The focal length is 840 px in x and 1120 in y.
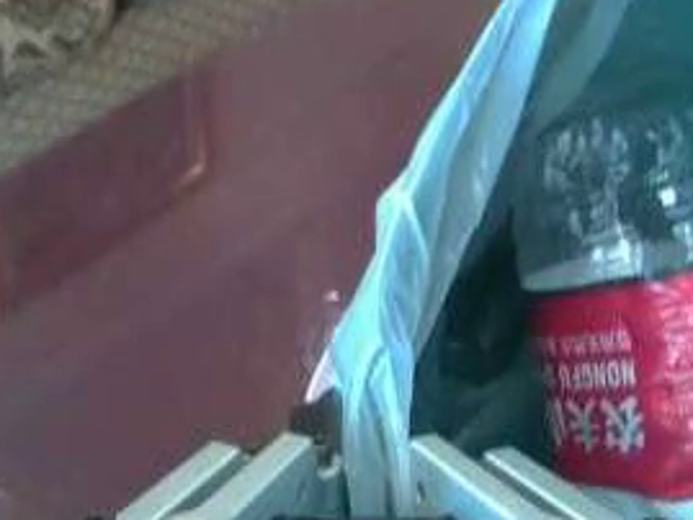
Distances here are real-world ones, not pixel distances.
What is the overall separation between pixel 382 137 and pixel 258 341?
0.621 feet

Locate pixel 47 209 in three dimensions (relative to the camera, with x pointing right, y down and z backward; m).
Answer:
(-0.232, -0.030, -0.636)

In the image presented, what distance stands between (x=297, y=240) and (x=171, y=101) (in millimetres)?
159

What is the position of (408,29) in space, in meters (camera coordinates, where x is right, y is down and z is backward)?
(0.057, -0.165, -0.785)

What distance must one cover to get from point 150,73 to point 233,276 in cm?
56.8

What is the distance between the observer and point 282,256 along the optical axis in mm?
626

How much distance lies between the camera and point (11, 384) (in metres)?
0.551

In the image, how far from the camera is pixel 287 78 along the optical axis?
2.415 ft

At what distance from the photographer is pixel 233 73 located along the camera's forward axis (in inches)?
28.75

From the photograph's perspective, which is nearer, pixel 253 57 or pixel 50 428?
pixel 50 428

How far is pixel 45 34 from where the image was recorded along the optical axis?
39.97 inches

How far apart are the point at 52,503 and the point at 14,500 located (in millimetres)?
23

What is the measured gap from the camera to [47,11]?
1.004 m

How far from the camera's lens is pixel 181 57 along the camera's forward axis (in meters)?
1.136

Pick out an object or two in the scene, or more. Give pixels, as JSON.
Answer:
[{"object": "bin liner", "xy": [678, 6]}, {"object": "clear bottle", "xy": [658, 356]}]

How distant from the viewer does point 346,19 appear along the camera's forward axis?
78.6 centimetres
